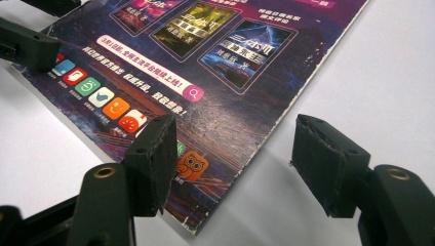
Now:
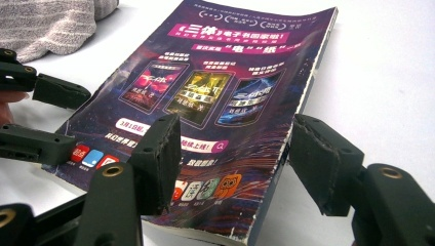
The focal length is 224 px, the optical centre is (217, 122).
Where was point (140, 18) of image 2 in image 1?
out of view
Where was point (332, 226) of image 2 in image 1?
hidden
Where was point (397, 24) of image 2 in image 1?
out of view
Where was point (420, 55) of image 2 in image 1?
out of view
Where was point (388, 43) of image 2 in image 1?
out of view
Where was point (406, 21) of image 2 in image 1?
out of view
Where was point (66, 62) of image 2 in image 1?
out of view
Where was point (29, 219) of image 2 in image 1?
on the gripper
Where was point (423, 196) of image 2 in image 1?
on the gripper
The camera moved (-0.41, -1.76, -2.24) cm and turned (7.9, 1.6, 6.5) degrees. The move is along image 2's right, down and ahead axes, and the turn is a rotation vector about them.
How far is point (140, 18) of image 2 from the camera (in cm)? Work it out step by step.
Same point in image 1: out of view, so can't triangulate
Depth ≈ 31.5 cm
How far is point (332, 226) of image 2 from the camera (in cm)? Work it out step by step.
Same point in image 1: hidden, so can't triangulate
Depth ≈ 12.2 cm
